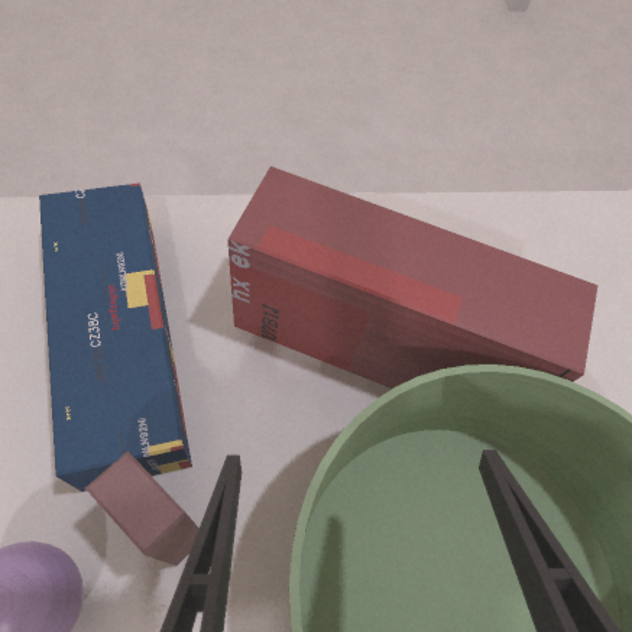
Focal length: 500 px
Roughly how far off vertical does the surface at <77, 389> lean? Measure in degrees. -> 90
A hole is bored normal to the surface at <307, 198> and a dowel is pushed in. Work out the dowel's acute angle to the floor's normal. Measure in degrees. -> 0
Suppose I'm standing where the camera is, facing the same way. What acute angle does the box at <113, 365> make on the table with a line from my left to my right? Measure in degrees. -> 75
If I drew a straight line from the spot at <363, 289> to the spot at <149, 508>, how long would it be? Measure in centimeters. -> 8.1
